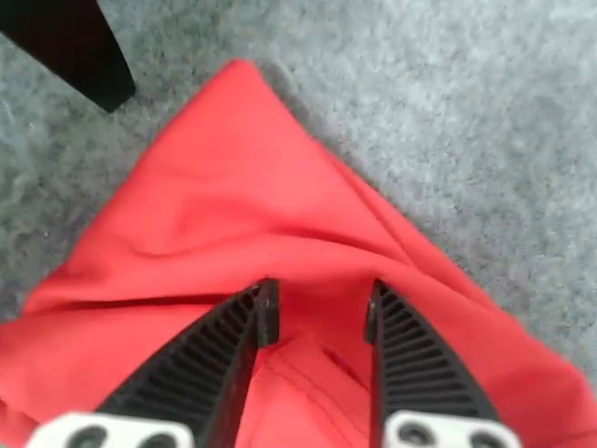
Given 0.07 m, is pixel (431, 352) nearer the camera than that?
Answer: No.
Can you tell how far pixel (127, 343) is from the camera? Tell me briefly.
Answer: In camera coordinates, pixel (127, 343) has a depth of 0.123 m.
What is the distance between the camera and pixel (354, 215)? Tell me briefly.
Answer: The depth of pixel (354, 215) is 0.138 m.
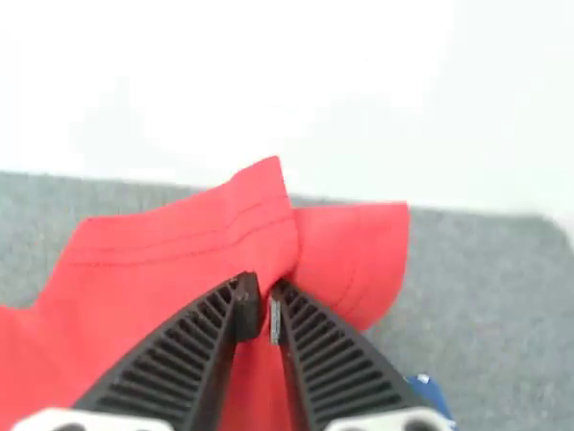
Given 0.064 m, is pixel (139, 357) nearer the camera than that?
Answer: No.
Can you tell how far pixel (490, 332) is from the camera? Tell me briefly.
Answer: In camera coordinates, pixel (490, 332) has a depth of 0.479 m.
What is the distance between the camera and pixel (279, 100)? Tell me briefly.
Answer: The depth of pixel (279, 100) is 0.492 m.
